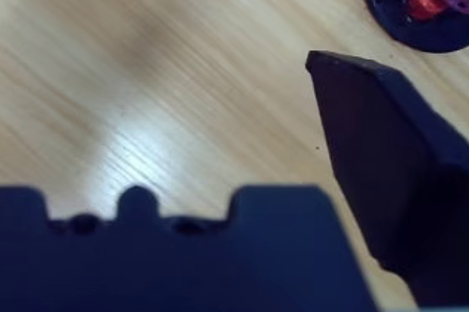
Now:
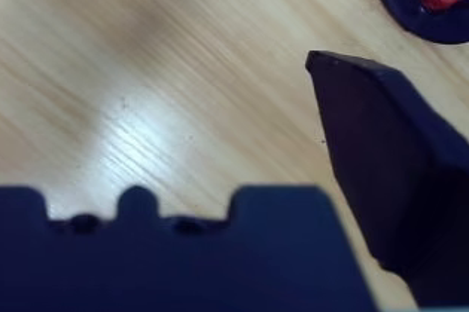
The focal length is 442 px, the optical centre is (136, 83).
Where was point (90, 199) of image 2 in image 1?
[90, 204]
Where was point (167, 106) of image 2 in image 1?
[165, 114]
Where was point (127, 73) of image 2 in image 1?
[126, 82]
